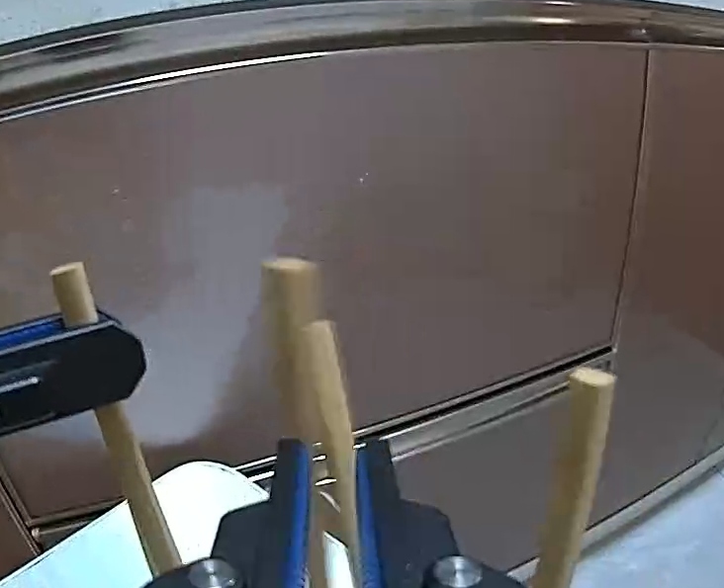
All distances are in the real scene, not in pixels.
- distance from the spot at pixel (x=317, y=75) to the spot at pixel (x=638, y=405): 0.544 m
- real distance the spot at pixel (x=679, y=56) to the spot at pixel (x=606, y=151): 0.124 m
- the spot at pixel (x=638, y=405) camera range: 0.663 m
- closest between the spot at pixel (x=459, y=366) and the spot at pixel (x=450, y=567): the spot at pixel (x=450, y=567)
